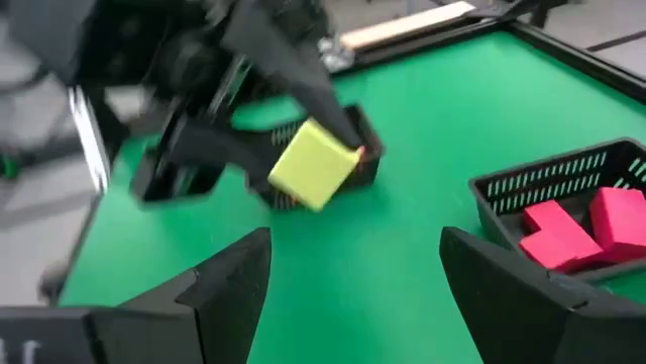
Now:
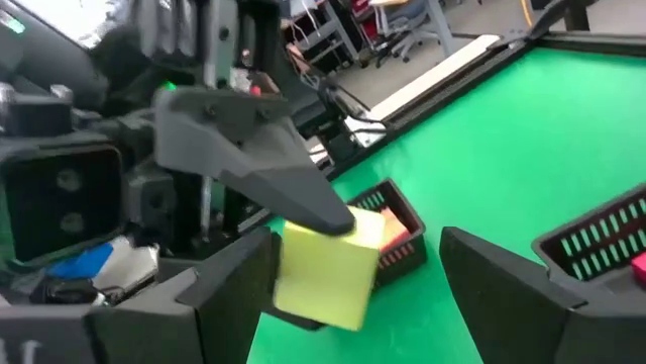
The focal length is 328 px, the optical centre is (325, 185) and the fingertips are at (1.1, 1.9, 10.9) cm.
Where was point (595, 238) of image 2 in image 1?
[509, 187]
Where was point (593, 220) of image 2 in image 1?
[514, 174]
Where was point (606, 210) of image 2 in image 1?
[524, 169]
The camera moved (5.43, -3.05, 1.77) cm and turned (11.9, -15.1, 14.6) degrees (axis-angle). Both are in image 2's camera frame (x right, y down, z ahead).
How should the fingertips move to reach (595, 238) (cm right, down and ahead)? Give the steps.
Same point in image 1: (509, 187)
Lens distortion: small
Corrected for the turn = (509, 187) rotated by (-11.9, 15.1, -14.6) degrees = (650, 193)
Parallax in x = 650 - 595 = 55 px
Pixels from centre = 650 - 325 = 325 px
Depth = (focal length * move right - pixels from centre * move ahead) / parallax = (328 * 5.43 - 325 * 1.77) / 55 = (1781.04 - 575.25) / 55 = 1205.79 / 55 = 21.9 cm
Right of the camera ~ 18.3 cm
Down from the camera ~ 3.6 cm
Offset = (right, down, depth) - fingertips = (18.3, 3.6, 21.9) - (1.1, 1.9, 10.9) = (17.2, 1.7, 11.0) cm
Would the fingertips close on that exact spot? no
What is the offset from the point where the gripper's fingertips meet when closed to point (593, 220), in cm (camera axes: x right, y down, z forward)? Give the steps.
Same point in image 1: (514, 174)
Lens distortion: small
Corrected for the turn = (514, 174) rotated by (-11.9, 15.1, -14.6) degrees = (650, 176)
Parallax in x = 650 - 593 = 57 px
Pixels from centre = 650 - 325 = 325 px
Depth = (focal length * move right - pixels from centre * move ahead) / parallax = (328 * 5.43 - 325 * 1.77) / 57 = (1781.04 - 575.25) / 57 = 1205.79 / 57 = 21.2 cm
Right of the camera ~ 17.6 cm
Down from the camera ~ 2.3 cm
Offset = (right, down, depth) - fingertips = (17.6, 2.3, 21.2) - (1.1, 1.9, 10.9) = (16.5, 0.4, 10.3) cm
Would the fingertips close on that exact spot? no
